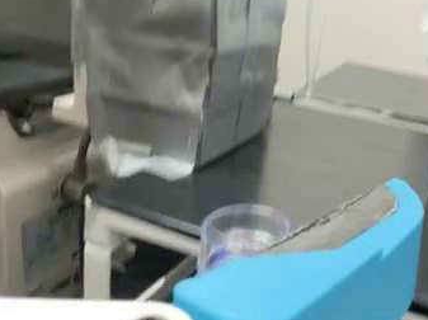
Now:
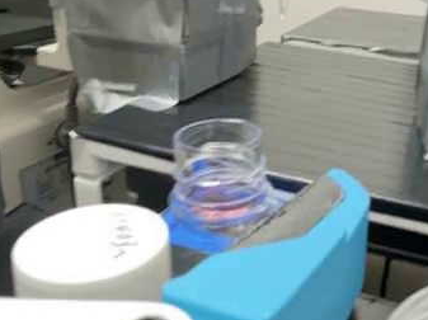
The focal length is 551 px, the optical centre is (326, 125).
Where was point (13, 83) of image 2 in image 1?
[22, 129]
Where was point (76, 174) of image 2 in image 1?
[87, 243]
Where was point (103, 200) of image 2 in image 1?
[110, 272]
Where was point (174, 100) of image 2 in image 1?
[190, 166]
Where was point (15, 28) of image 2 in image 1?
[34, 79]
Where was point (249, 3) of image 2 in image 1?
[269, 69]
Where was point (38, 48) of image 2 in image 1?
[54, 100]
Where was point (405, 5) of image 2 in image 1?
[410, 59]
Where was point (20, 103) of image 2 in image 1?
[29, 153]
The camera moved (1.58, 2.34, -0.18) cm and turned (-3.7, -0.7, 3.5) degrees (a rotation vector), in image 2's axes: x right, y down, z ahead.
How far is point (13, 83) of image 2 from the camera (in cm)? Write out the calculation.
Match in image 1: (22, 129)
Lens distortion: too large to triangulate
Depth by eye ≈ 41.7 cm
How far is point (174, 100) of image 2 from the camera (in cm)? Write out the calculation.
Match in image 1: (190, 166)
Lens distortion: small
With the camera's turn undone = (190, 166) rotated by (3.7, 0.7, -3.5) degrees = (199, 138)
Parallax in y = 138 - 100 = 38 px
Pixels from centre = 138 - 125 = 13 px
Depth = (focal length × move down - pixels from centre × move ahead) / parallax = (551 × 2.34 - 13 × (-0.18)) / 38 = (1289.34 - (-2.34)) / 38 = 1291.68 / 38 = 34.0 cm
